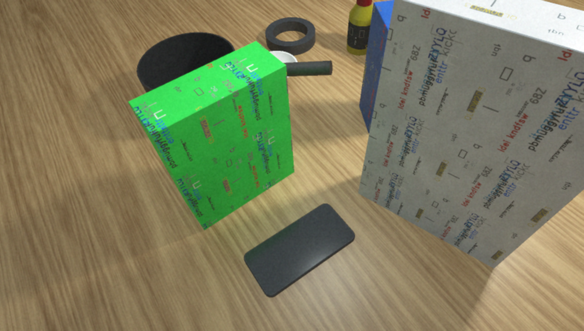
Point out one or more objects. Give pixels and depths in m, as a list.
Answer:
- box (222,130): 0.405 m
- phone (298,249): 0.483 m

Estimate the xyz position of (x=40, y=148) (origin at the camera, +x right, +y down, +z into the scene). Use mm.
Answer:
(-450, -30, 630)

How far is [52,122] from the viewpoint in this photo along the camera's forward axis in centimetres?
66.9

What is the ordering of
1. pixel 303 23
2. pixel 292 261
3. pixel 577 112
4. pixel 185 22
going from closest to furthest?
pixel 577 112 < pixel 292 261 < pixel 303 23 < pixel 185 22

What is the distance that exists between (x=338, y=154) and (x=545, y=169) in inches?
12.20

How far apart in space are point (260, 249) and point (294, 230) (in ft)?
0.180

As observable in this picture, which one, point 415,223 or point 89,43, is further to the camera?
point 89,43

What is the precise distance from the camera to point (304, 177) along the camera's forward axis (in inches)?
22.19

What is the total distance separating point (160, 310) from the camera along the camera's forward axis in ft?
1.482

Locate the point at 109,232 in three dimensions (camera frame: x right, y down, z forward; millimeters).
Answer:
(-271, 99, 523)

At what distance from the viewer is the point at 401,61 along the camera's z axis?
0.332 meters

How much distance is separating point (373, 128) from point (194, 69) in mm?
444

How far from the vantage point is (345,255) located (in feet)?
1.585

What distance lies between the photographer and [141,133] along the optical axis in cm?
64.0

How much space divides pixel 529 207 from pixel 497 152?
0.075 m

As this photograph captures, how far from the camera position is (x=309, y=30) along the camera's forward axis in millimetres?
763

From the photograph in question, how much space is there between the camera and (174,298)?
46.0 cm

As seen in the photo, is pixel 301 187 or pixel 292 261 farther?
pixel 301 187
